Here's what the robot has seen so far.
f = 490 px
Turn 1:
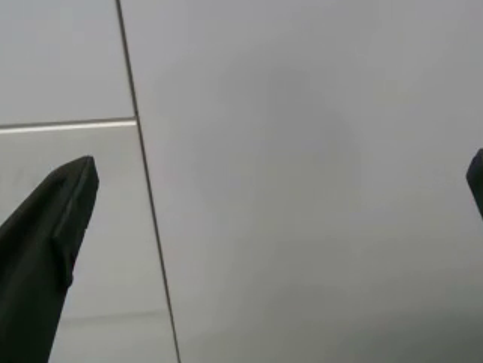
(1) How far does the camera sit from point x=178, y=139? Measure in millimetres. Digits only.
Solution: 352
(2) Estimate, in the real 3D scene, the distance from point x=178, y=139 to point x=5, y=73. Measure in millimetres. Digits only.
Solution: 116
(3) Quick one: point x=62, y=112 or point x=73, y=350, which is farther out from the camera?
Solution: point x=73, y=350
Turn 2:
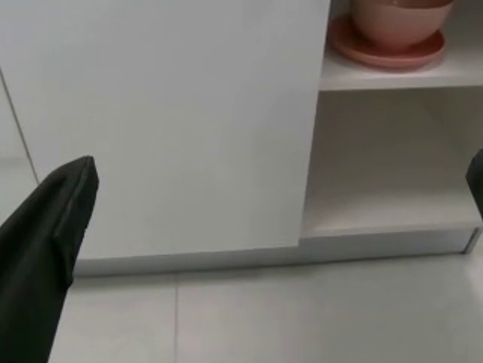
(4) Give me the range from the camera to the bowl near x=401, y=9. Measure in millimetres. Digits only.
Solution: 667
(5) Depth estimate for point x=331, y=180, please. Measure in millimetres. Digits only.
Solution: 924
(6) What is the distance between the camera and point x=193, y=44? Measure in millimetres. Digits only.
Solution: 589
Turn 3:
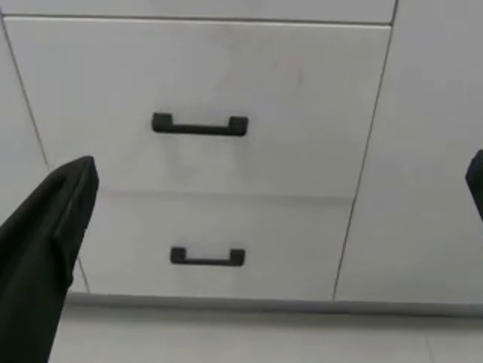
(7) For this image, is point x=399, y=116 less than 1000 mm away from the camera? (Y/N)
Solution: Y.
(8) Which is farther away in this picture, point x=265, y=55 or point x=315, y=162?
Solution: point x=315, y=162
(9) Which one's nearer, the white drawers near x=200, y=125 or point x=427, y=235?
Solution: white drawers near x=200, y=125
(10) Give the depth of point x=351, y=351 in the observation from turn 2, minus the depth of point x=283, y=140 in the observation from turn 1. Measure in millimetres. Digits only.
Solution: 439
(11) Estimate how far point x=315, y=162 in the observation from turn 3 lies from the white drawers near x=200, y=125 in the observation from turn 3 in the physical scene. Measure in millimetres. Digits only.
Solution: 142
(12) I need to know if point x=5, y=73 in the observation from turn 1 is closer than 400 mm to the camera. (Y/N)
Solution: Y.
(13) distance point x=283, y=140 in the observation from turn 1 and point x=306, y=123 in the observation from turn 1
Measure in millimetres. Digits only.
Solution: 20
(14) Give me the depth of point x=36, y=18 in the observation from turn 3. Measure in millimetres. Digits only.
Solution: 491
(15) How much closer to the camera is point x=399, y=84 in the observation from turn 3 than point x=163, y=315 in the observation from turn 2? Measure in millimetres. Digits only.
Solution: 329
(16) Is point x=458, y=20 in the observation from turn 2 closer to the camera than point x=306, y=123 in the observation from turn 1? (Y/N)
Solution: N.
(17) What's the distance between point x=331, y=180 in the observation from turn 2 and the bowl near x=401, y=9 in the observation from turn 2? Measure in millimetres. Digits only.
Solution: 347
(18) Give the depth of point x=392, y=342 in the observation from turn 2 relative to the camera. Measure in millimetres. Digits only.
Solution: 810
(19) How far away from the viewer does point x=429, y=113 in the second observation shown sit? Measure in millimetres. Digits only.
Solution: 1059
